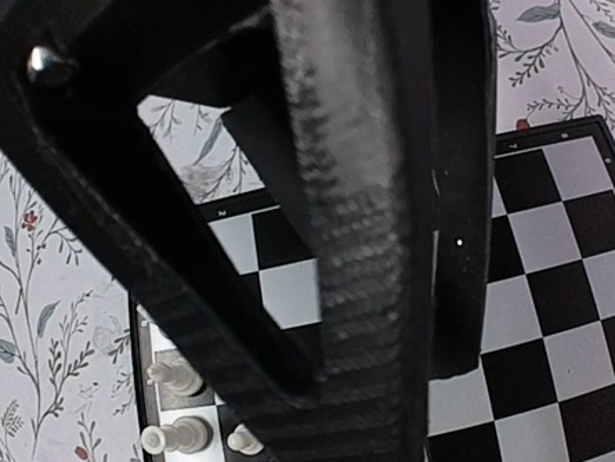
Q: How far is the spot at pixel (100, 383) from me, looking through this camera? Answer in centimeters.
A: 25.1 cm
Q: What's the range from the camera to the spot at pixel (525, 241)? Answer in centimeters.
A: 21.3 cm
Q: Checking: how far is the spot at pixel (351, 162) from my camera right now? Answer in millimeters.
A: 39 mm
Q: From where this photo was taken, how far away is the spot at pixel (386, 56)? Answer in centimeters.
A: 3.5 cm
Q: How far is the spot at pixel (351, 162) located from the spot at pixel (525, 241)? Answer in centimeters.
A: 20.2 cm
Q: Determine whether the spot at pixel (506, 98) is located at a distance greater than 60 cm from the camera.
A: no
